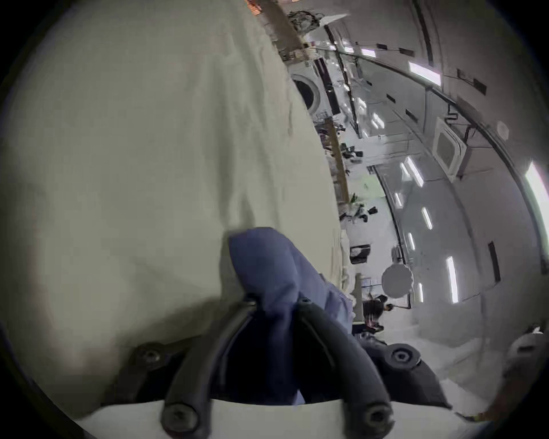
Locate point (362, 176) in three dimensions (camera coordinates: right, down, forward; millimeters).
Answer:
(3218, -1607, 5330)

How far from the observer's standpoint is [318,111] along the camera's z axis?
127.3 cm

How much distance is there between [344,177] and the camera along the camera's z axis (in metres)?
1.986

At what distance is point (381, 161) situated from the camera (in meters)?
6.114

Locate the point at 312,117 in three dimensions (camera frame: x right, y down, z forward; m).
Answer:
(0.363, -0.986, 1.338)

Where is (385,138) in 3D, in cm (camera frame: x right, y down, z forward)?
(485.1, -355.6, 547.1)

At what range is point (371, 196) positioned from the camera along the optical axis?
15.550 ft

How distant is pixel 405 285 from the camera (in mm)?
2846

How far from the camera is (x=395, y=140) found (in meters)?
5.225

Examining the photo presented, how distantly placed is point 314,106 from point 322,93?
15.0 centimetres

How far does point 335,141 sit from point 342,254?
4.397 feet

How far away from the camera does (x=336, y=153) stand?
1690mm

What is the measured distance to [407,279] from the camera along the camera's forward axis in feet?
9.442

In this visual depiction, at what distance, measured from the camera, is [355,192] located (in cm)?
501.1
